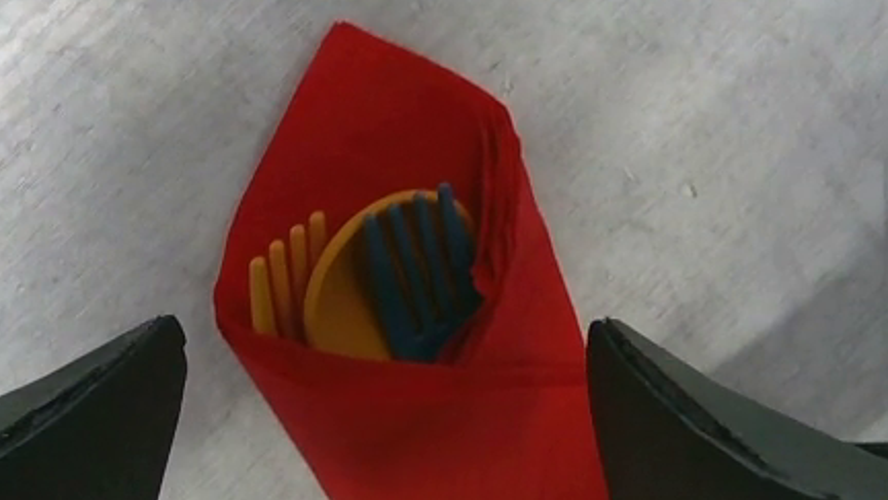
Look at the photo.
Would pulling the yellow fork at pixel (280, 282) toward the blue fork at pixel (426, 299) mean dragging it to the right in the image?
yes
A person stands opposite the camera, facing it. Is 'reach right from the blue fork at pixel (426, 299)' the right advice for getting the yellow fork at pixel (280, 282)?
yes
